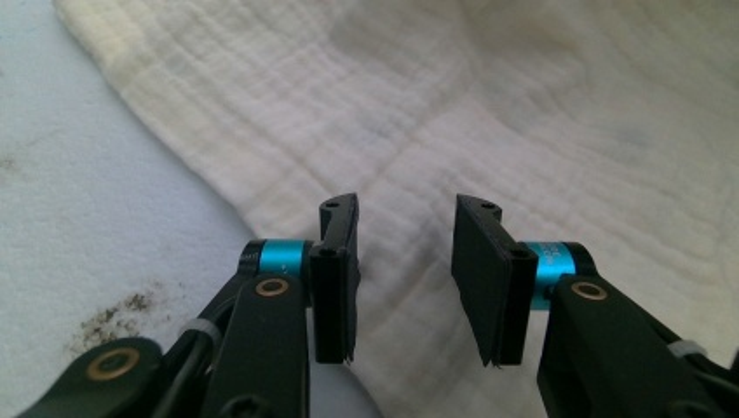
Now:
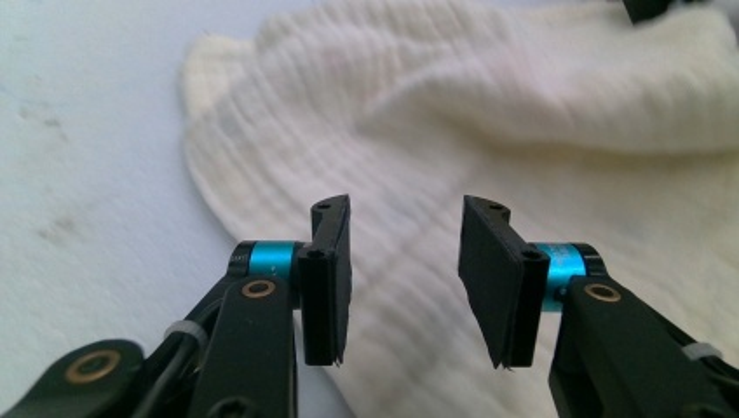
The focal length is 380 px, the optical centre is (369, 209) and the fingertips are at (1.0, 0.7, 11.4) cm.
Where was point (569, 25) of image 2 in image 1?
out of view
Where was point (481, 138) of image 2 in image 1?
[467, 39]
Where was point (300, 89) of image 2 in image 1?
[246, 13]
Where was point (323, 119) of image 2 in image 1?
[283, 35]
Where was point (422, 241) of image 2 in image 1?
[398, 158]
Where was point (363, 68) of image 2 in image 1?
out of view
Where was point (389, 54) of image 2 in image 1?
out of view
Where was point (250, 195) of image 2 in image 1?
[207, 125]
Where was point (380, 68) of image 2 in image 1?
out of view
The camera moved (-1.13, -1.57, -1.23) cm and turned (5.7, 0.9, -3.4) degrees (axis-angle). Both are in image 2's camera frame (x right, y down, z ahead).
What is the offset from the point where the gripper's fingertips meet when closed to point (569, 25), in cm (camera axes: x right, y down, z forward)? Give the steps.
Same point in image 1: out of view, so can't triangulate
Estimated depth ≈ 22.0 cm
Right of the camera ≈ 11.7 cm
Down from the camera ≈ -10.8 cm
From the fingertips = (right, down, depth) - fingertips = (11.7, -10.8, 22.0) - (1.0, 0.7, 11.4) = (10.7, -11.5, 10.6) cm
Between the fingers? no
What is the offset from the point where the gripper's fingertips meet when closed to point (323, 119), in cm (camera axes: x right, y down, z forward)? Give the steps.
Same point in image 1: (283, 35)
Lens distortion: small
Corrected for the turn = (283, 35) rotated by (-5.7, -0.9, 3.4) degrees = (289, 74)
Parallax in y = 74 - 119 = -45 px
Pixels from centre = 74 - 209 = -135 px
Depth = (focal length * move down - pixels from centre * move ahead) / parallax = (380 * (-1.57) - (-135) * (-1.23)) / (-45) = (-596.6 - 166.05) / (-45) = -762.65 / (-45) = 16.9 cm
Right of the camera = (x - centre x) * depth / focal length = (323 - 369) * 16.9 / 380 = -2.0 cm
Down from the camera = (y - centre y) * depth / focal length = (119 - 209) * 16.9 / 380 = -4.0 cm
From the fingertips = (right, down, depth) - fingertips = (-2.0, -4.0, 16.9) - (1.0, 0.7, 11.4) = (-3.0, -4.7, 5.5) cm
Between the fingers? no
